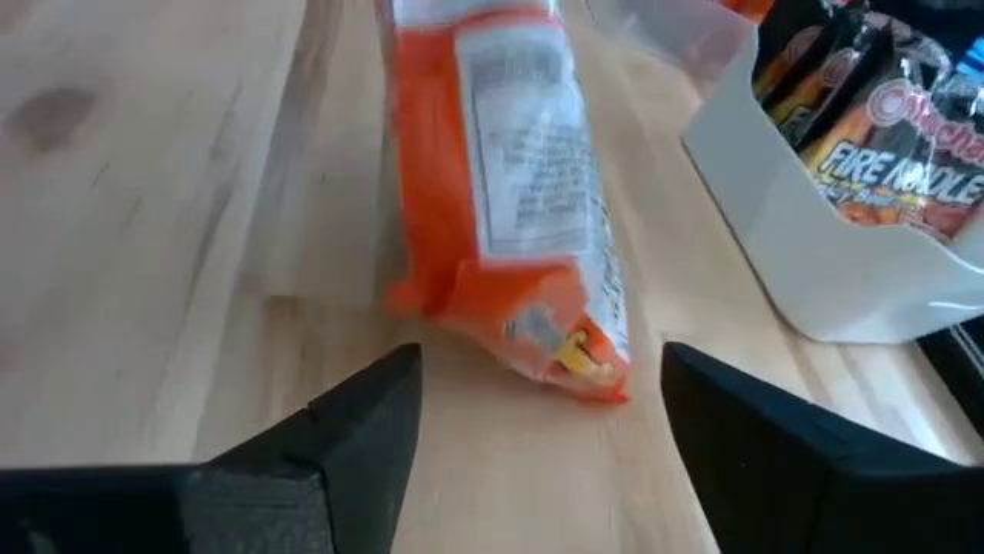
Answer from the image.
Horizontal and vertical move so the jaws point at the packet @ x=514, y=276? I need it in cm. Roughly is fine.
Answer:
Left by 1 cm and up by 2 cm
